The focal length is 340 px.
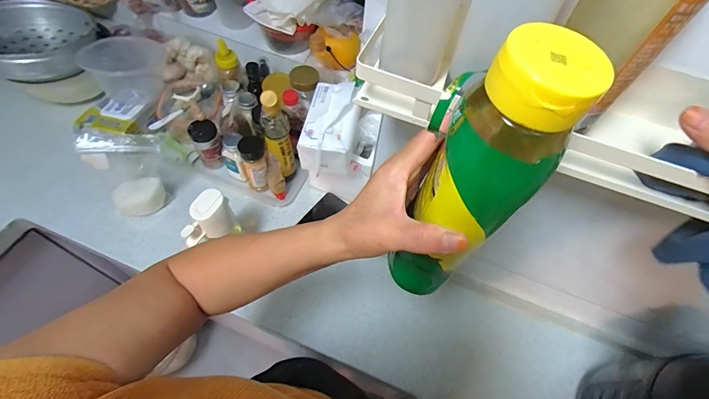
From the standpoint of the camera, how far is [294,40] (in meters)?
0.869

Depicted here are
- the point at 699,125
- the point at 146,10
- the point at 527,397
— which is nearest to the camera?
the point at 699,125

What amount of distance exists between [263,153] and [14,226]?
0.527 m

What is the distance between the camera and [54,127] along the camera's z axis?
860mm

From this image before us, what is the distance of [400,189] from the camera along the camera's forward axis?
253mm

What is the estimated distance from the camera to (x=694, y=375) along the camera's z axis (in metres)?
0.452

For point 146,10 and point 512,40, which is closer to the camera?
point 512,40

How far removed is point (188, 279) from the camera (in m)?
0.326

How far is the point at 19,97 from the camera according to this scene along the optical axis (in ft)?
2.772

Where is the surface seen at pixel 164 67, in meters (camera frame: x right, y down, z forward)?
(-0.481, -0.336, 0.885)

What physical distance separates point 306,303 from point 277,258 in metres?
0.416

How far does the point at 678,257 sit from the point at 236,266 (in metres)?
0.405

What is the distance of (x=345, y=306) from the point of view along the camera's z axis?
698 millimetres

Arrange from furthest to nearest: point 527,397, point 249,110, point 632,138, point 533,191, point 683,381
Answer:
1. point 249,110
2. point 527,397
3. point 683,381
4. point 632,138
5. point 533,191

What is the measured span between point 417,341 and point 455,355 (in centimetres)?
7.5

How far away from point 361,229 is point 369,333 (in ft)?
1.590

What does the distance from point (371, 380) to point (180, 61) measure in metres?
0.913

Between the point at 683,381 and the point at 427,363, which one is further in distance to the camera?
the point at 427,363

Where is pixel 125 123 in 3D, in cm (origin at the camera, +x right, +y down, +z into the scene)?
(-51.8, -17.1, 79.1)

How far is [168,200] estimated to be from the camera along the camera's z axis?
78.6cm

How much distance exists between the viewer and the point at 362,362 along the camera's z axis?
25.65 inches

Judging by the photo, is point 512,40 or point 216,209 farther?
point 216,209

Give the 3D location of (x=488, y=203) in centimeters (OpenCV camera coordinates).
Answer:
(8.4, 0.2, 21.3)
